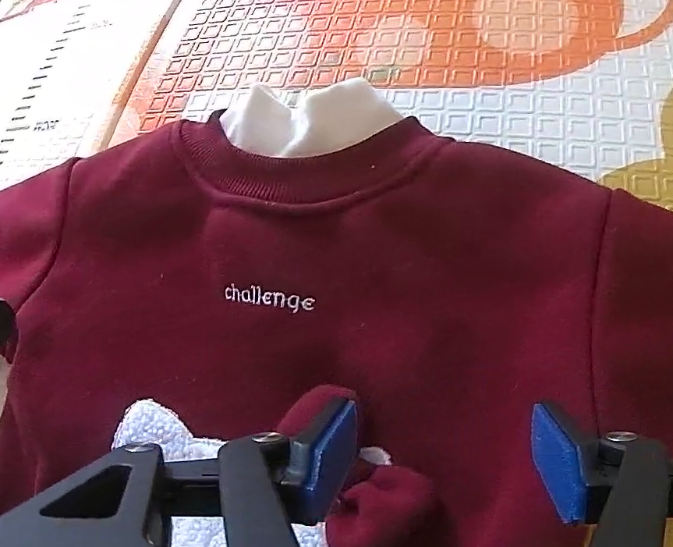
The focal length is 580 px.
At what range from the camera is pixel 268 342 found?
10.90 inches

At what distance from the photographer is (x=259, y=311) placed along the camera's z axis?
0.927 ft

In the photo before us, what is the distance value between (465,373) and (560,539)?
8.2 centimetres

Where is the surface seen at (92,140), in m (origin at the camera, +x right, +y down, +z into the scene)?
(-0.186, -0.097, 0.405)

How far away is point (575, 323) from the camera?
0.770 ft

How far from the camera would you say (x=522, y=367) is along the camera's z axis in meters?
0.237

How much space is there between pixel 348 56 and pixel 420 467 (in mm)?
265

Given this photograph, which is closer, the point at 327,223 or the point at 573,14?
the point at 327,223

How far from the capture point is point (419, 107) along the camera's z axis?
339 mm

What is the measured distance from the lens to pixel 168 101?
398 millimetres

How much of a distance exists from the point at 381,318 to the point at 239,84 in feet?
0.700

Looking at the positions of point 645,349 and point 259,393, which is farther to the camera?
point 259,393

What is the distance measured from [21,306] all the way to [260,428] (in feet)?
0.567

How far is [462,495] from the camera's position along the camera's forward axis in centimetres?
22.3

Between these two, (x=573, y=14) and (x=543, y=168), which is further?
(x=573, y=14)

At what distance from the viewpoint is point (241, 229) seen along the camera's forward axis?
29.6 centimetres

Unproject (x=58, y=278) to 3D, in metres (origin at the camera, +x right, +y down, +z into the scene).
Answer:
(-0.169, 0.003, 0.325)

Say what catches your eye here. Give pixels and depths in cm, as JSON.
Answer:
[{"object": "small maroon bow", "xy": [374, 498], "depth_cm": 22.5}, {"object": "white collar", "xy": [304, 123], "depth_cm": 29.7}]
